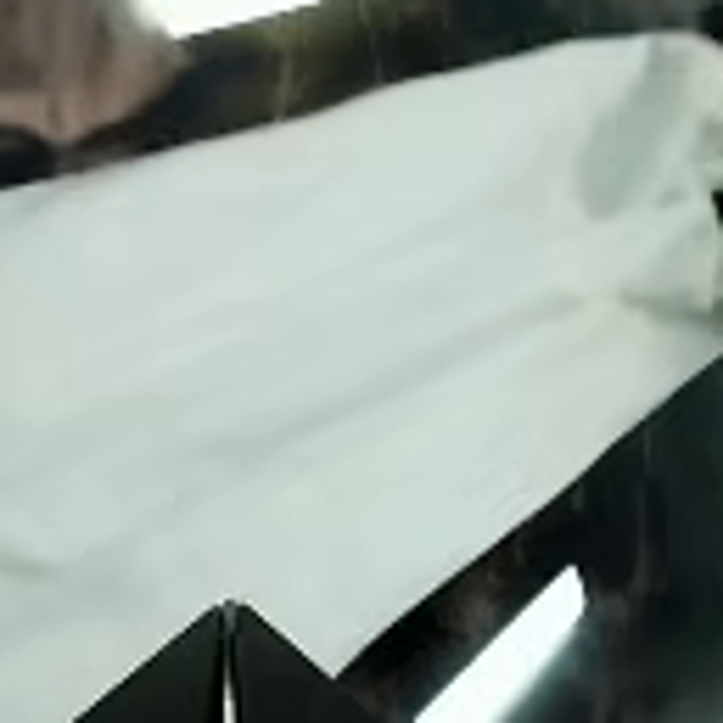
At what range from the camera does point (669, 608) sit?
72.9 centimetres

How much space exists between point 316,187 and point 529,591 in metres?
0.226

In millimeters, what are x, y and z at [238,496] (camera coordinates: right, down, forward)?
(-42, 46, 463)

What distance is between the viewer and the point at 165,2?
456 millimetres

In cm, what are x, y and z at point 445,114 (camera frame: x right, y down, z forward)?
(3.5, -10.5, 58.9)

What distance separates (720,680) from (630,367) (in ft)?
0.659

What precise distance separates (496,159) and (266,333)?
18.0 cm

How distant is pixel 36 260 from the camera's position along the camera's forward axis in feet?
1.305

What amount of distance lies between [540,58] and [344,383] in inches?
8.47

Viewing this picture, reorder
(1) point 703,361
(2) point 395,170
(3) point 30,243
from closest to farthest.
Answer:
(3) point 30,243, (2) point 395,170, (1) point 703,361

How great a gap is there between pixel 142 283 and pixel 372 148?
0.142 m

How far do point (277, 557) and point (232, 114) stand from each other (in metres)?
0.158

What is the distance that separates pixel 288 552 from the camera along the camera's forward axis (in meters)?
0.485

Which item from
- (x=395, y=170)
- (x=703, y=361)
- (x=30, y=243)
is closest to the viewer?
(x=30, y=243)

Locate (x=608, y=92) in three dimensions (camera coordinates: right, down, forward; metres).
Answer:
(0.121, -0.133, 0.693)

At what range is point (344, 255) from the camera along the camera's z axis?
51.9 centimetres

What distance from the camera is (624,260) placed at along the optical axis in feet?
2.300

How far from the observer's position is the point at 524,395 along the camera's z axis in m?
0.620

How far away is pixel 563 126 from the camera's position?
0.659m

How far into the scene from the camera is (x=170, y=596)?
1.424ft

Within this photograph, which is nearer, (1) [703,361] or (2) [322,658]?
(2) [322,658]

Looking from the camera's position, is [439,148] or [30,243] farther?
[439,148]

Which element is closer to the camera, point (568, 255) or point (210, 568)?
point (210, 568)
